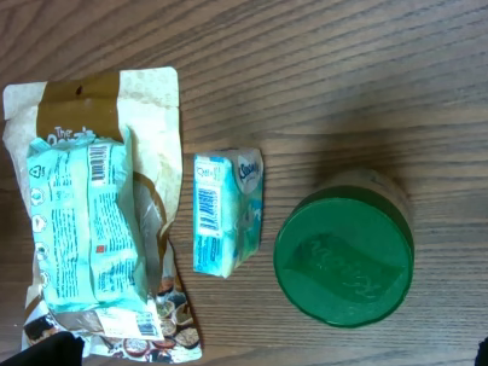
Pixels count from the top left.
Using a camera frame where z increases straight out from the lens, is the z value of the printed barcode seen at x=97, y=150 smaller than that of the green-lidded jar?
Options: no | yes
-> no
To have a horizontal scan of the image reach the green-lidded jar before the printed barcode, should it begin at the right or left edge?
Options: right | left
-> right
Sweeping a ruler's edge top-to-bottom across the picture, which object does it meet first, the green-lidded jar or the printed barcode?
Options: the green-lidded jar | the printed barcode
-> the printed barcode
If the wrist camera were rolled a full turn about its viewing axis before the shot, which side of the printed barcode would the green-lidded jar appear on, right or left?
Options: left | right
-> right
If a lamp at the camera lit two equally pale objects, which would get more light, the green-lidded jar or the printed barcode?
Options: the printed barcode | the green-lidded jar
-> the green-lidded jar
